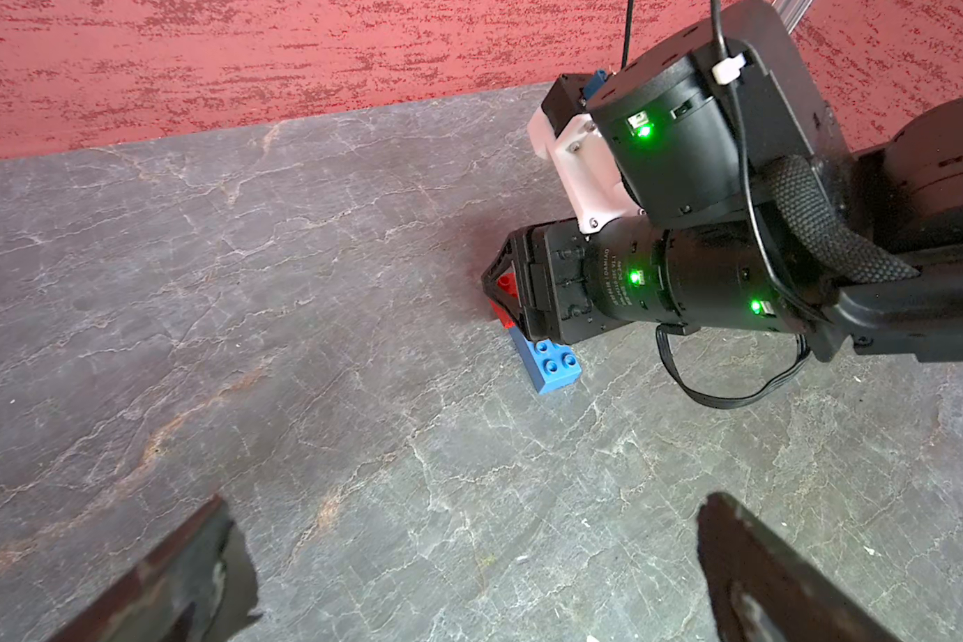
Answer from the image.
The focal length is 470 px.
Question: Figure out whether the blue lego brick located at (549, 359) lies left or right of the hand.
Answer: right

Question: how much further forward from the fingertips to the blue lego brick located at (549, 359)
I need it in cm. A rough figure will do. Digits only.
Answer: 21

